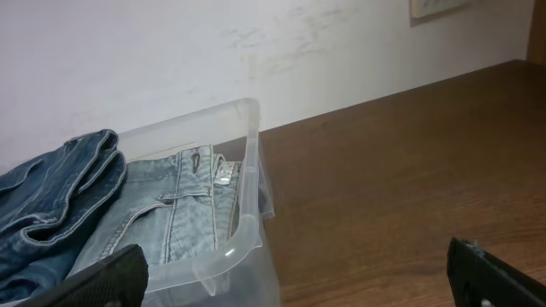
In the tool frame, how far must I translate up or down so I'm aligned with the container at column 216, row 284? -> down: 75 millimetres
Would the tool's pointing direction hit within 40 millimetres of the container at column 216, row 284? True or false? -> false
